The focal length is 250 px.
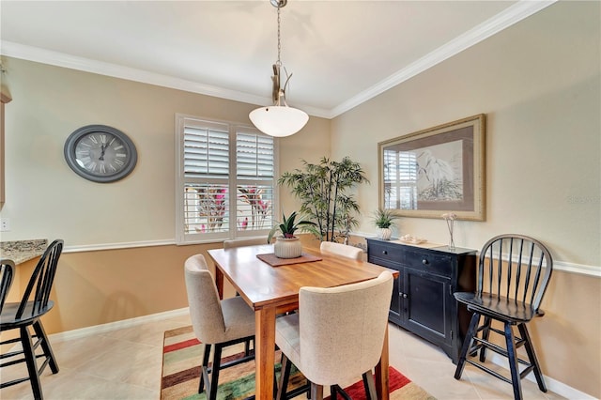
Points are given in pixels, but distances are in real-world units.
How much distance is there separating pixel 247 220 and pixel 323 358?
2.47 metres

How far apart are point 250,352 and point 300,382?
49cm

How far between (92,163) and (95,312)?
151cm

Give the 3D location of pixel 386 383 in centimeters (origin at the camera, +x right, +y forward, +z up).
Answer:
(50, 148, -108)

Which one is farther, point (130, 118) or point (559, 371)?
point (130, 118)

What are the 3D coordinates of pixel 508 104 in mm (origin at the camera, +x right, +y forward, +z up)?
(1641, 1991, 752)

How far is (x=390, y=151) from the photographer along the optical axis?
9.87 ft

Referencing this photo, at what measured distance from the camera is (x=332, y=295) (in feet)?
3.44

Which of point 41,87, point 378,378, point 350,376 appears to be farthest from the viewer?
point 41,87

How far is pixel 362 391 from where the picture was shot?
175 cm

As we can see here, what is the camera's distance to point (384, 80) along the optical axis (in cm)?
301

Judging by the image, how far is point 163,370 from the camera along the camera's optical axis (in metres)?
1.98

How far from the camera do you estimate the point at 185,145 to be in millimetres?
3027

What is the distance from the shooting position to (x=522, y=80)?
1.91m

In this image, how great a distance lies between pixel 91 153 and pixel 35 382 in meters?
1.94

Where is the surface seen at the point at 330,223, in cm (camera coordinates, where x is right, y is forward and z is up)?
(43, 367, -35)

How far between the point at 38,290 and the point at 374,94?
3.71 m

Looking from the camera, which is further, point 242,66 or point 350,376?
point 242,66

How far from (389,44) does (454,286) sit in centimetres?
220

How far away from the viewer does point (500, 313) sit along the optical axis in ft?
5.32

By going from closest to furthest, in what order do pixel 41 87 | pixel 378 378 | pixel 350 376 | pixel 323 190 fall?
pixel 350 376 → pixel 378 378 → pixel 41 87 → pixel 323 190

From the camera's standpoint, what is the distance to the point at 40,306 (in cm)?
180
